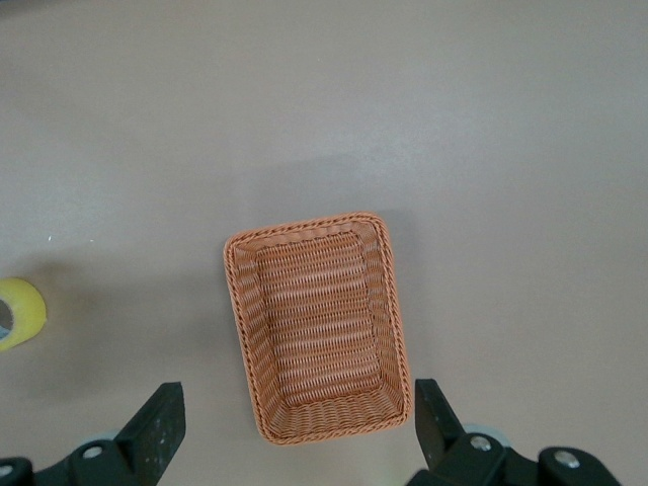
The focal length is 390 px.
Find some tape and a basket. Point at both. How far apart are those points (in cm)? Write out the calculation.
Tape: pixel (23, 314), depth ≈ 60.9 cm
Basket: pixel (311, 282), depth ≈ 63.8 cm
Offset in the image plane ≈ 45.3 cm
Depth offset = 63.8 − 60.9 = 2.9 cm
Total distance = √(offset in the image plane² + depth offset²) = √(45.3² + 2.9²) = 45.4 cm
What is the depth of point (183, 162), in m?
0.625
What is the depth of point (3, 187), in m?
0.630
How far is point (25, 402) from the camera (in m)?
0.666
